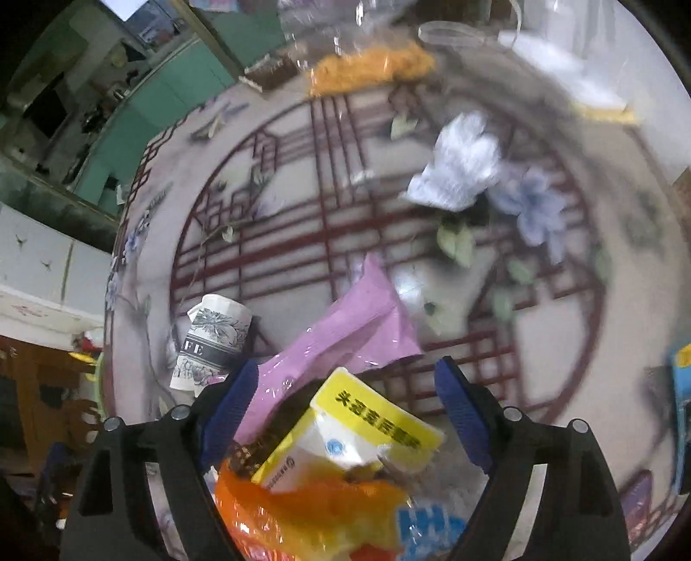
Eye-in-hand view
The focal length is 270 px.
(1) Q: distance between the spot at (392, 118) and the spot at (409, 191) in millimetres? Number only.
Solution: 116
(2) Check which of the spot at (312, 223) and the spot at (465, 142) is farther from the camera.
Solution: spot at (312, 223)
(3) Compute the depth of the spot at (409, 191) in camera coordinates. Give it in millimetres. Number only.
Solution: 180
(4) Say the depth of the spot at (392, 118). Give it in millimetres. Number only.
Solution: 229
